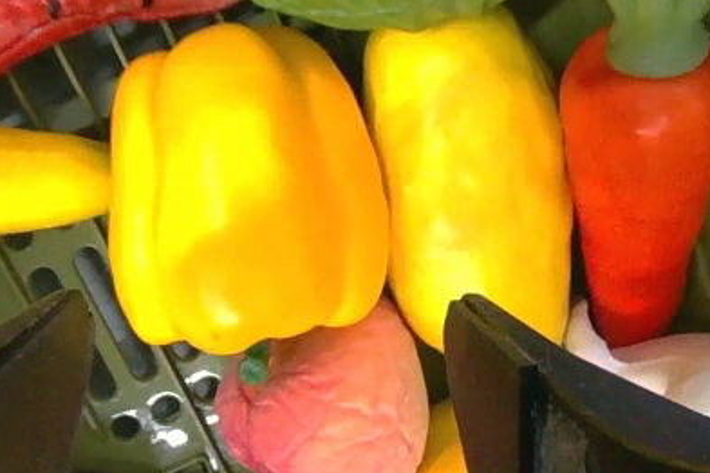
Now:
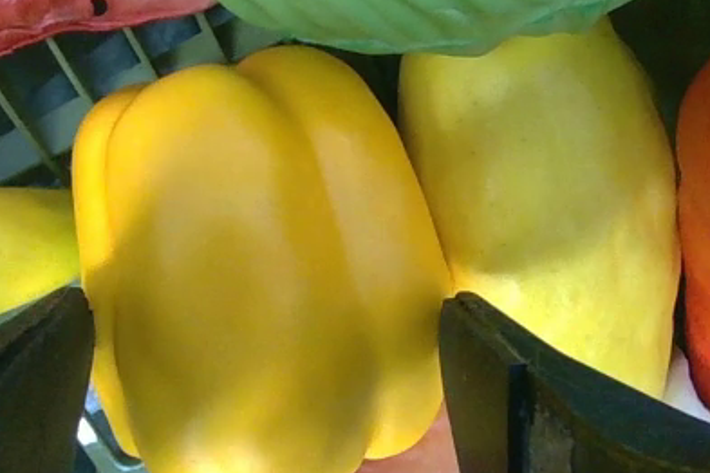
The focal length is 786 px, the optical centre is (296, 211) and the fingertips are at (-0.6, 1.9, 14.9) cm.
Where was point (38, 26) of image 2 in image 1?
[102, 13]
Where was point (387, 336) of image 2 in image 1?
[347, 243]
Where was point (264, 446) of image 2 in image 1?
[253, 297]
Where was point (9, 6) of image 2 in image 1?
out of view
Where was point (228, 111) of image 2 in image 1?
[240, 53]
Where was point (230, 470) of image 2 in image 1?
[236, 311]
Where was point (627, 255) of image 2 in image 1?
[524, 190]
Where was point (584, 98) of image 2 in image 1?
[487, 64]
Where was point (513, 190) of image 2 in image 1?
[440, 136]
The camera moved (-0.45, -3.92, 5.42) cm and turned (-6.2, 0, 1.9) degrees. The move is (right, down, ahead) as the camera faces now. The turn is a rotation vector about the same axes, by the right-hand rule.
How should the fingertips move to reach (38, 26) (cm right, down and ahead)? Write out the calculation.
Same point in image 1: (102, 13)
Lens distortion: small
Without the rotation = (102, 13) rotated by (6.2, 0, -1.9) degrees = (87, -73)
Shift in y = -73 - 26 = -99 px
Pixels from centre = -73 - 211 = -284 px
Depth = (focal length * move down - pixels from centre * move ahead) / shift = (786 * (-3.92) - (-284) * 5.42) / (-99) = (-3081.12 - (-1539.28)) / (-99) = -1541.84 / (-99) = 15.6 cm
Right of the camera = (x - centre x) * depth / focal length = (38 - 296) * 15.6 / 786 = -5.1 cm
Down from the camera = (y - centre y) * depth / focal length = (26 - 211) * 15.6 / 786 = -3.7 cm
Offset = (right, down, depth) - fingertips = (-5.1, -3.7, 15.6) - (-0.6, 1.9, 14.9) = (-4.5, -5.6, 0.7) cm
Would closing now pinch that exact spot? no
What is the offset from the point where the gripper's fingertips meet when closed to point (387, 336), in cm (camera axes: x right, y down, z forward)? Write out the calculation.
Same point in image 1: (347, 243)
Lens distortion: small
Without the rotation = (347, 243) rotated by (6.2, 0, -1.9) degrees = (347, 156)
Shift in y = 156 - 336 = -180 px
Pixels from centre = 156 - 211 = -55 px
Depth = (focal length * move down - pixels from centre * move ahead) / shift = (786 * (-3.92) - (-55) * 5.42) / (-180) = (-3081.12 - (-298.1)) / (-180) = -2783.02 / (-180) = 15.5 cm
Right of the camera = (x - centre x) * depth / focal length = (387 - 296) * 15.5 / 786 = 1.8 cm
Down from the camera = (y - centre y) * depth / focal length = (336 - 211) * 15.5 / 786 = 2.5 cm
Offset = (right, down, depth) - fingertips = (1.8, 2.5, 15.5) - (-0.6, 1.9, 14.9) = (2.4, 0.6, 0.6) cm
Would closing now pinch that exact spot? maybe
